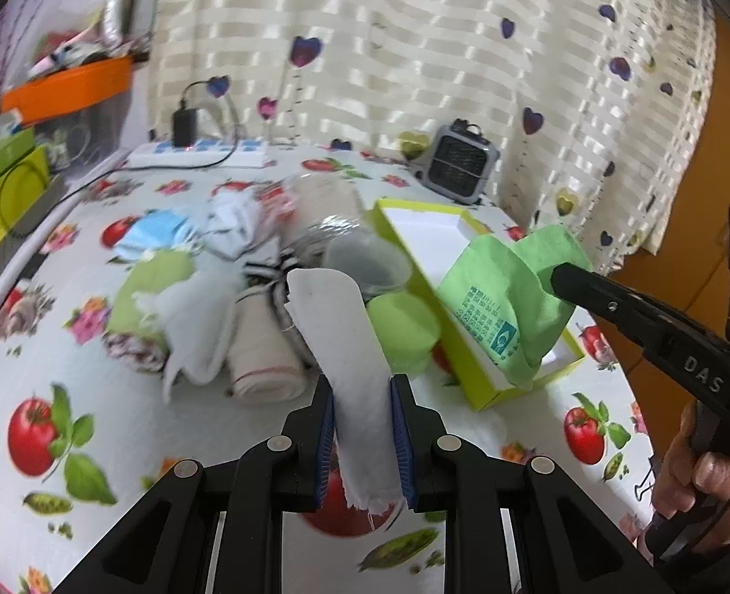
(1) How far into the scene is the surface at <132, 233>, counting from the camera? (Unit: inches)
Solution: Looks like 9.9 in.
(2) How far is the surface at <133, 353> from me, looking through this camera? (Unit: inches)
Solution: Depth: 6.8 in.
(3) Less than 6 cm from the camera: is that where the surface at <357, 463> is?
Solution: No.
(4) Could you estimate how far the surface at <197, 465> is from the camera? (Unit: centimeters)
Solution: About 6.3 cm.
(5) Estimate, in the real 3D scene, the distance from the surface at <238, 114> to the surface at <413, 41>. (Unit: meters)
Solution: approx 0.375 m
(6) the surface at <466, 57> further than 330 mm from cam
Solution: Yes.
